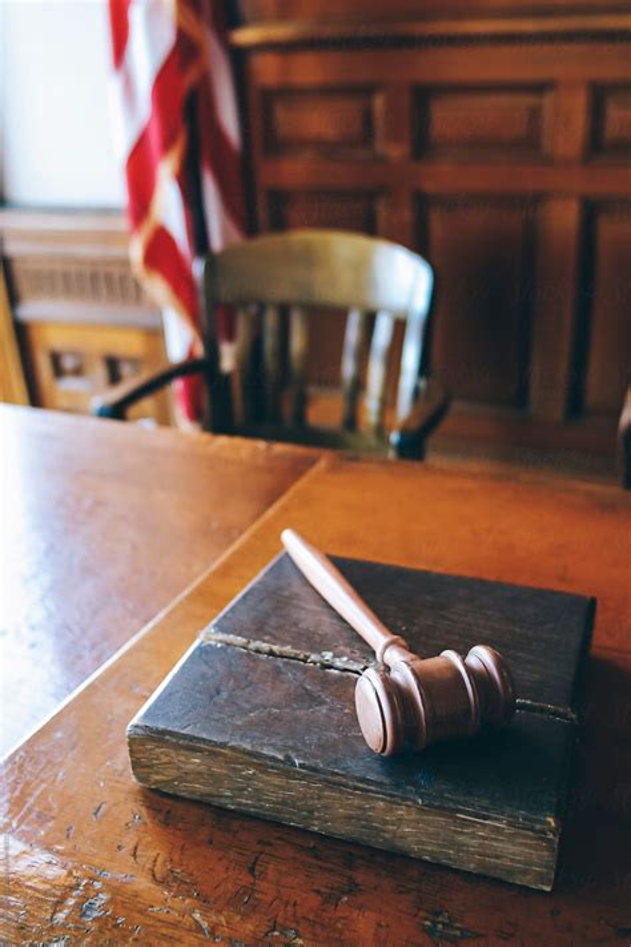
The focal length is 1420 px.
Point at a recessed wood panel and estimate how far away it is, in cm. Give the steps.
Pixel: (479, 295)
Edge pixels: (471, 199), (487, 401)
Span in the image = √((487 − 471)² + (401 − 199)²) = 203 px
True span ≈ 45.6 cm
Depth = focal length × true span / span in the image = 1420 × 45.6 / 203 = 319.0 cm
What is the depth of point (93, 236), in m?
3.598
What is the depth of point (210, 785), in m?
1.558
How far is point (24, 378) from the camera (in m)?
3.927
